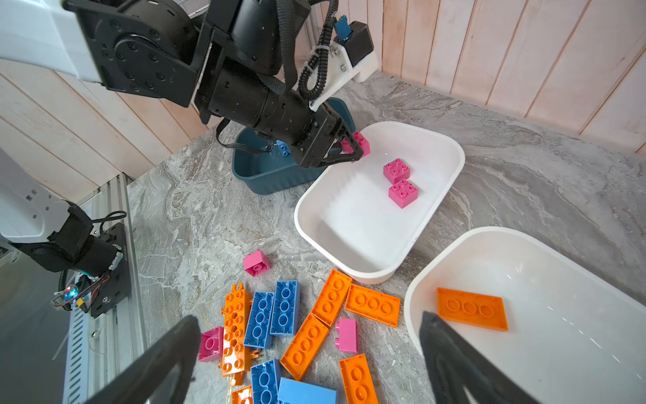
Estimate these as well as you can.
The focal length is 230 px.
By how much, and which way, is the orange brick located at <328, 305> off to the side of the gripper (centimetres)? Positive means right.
+3.1
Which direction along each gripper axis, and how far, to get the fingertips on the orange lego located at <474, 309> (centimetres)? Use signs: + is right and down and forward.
+18.9, +13.0, +10.8
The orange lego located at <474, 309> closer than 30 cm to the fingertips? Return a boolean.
true
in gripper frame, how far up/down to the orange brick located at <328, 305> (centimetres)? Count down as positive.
+17.0
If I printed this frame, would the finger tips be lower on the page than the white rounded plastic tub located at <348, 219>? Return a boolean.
true
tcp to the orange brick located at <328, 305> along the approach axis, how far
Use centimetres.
14.8
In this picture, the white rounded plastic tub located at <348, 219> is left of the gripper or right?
right
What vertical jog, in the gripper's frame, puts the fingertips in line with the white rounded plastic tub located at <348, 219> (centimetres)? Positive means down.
+11.2
